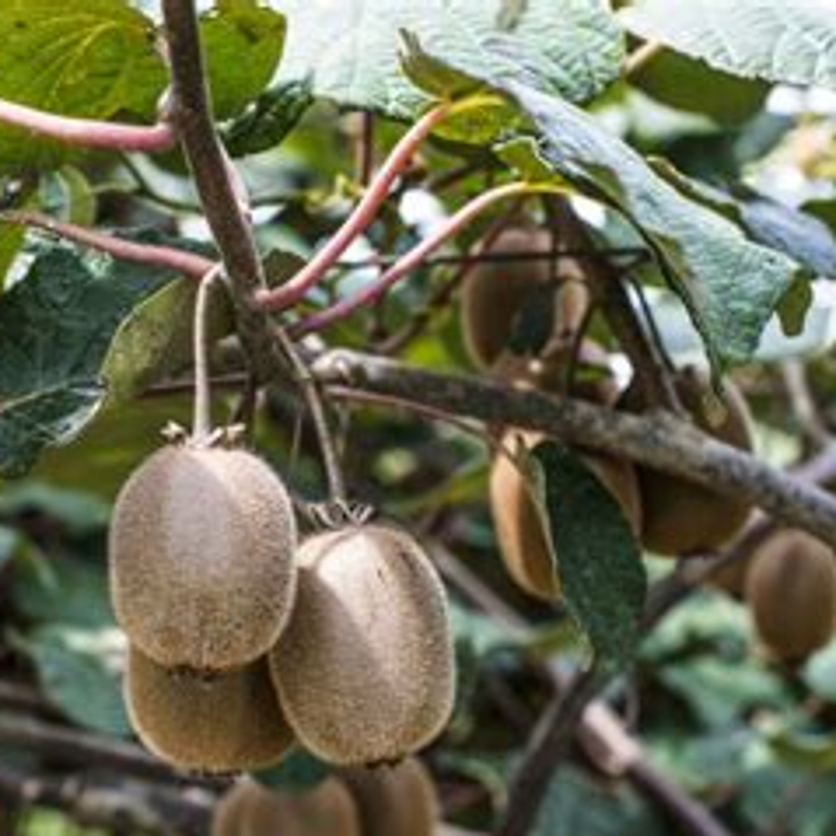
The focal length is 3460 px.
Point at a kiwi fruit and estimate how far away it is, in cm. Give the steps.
Position in the image: (365, 648)
Edges: (365, 526), (365, 760)
Apparent size = 760 - 526 = 234 px
True size ≈ 6.6 cm
Distance = focal length × true size / apparent size = 3460 × 6.6 / 234 = 97.6 cm
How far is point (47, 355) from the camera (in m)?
1.071
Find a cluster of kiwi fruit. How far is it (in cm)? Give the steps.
Position in the image: (271, 620)
Edges: (113, 512), (435, 736)
Apparent size = √((435 - 113)² + (736 - 512)²) = 392 px
True size ≈ 11.0 cm
Distance = focal length × true size / apparent size = 3460 × 11.0 / 392 = 97.1 cm
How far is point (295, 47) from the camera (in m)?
1.047
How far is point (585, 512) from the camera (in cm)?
111.1
